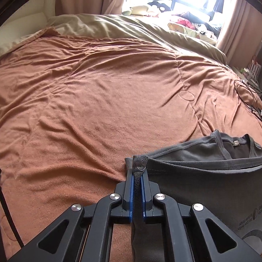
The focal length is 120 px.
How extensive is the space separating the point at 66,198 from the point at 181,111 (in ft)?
1.02

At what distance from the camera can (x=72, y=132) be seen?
222 millimetres

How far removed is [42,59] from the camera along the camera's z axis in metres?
0.35

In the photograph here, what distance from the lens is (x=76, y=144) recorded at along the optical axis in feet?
0.66

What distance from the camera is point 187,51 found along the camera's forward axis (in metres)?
0.65

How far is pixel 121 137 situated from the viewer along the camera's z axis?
0.23 m

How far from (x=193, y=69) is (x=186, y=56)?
10.9 cm

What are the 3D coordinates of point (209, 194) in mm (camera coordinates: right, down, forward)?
(105, 84, 125)

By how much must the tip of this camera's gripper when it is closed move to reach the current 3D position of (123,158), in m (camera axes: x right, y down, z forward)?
(-0.017, 0.003, 0.073)

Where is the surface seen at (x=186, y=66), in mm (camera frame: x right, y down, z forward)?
(232, -285, 443)

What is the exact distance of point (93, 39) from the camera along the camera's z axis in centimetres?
51.6

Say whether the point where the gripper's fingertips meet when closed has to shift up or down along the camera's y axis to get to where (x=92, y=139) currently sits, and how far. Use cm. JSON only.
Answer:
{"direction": "up", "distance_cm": 2.9}

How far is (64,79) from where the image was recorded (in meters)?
0.34

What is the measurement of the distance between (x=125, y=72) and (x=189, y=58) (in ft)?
1.19

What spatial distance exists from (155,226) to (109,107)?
247mm

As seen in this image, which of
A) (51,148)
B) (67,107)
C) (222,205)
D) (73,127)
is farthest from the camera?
(67,107)

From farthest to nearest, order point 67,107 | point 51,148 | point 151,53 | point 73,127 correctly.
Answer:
point 151,53 > point 67,107 > point 73,127 > point 51,148

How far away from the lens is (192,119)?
0.929 feet

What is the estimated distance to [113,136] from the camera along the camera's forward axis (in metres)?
0.23

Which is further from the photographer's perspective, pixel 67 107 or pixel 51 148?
pixel 67 107

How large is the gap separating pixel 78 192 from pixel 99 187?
0.112 feet

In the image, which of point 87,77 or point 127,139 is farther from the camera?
point 87,77

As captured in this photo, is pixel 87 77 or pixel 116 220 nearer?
pixel 116 220

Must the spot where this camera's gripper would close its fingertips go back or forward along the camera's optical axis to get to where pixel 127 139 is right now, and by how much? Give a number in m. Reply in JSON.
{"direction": "forward", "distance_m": 0.100}

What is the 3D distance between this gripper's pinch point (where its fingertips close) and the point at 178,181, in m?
0.06

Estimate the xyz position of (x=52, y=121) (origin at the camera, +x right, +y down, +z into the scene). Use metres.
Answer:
(-0.172, -0.024, 0.234)

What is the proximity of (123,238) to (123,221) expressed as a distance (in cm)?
11.2
